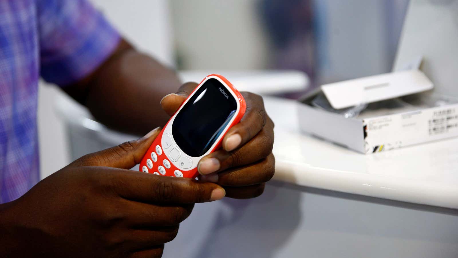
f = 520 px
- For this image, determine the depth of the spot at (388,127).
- The camera is 48.4 centimetres from the spot at (388,127).
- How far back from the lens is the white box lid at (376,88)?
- 53.6 centimetres.
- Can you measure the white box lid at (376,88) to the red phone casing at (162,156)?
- ~23.5 centimetres
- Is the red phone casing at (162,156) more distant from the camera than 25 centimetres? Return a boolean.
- True
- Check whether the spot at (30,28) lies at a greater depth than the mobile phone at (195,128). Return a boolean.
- True
